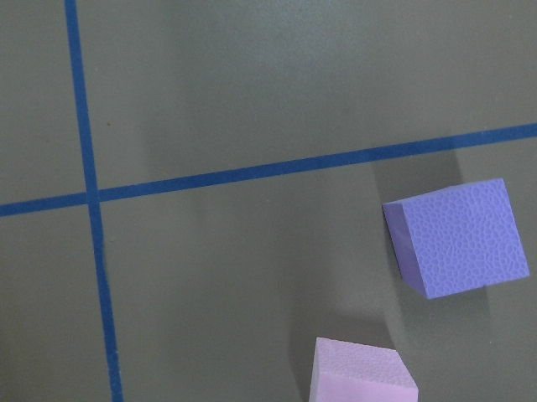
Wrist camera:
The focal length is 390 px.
Quick check: is the purple block at (457, 238) more than 170 mm wide?
no
Picture-wise, does getting the light pink block at (360, 373) to the purple block at (457, 238) require moving it down or up?
up
quick one: does the light pink block at (360, 373) move right or left to get to the purple block at (457, 238)?
right
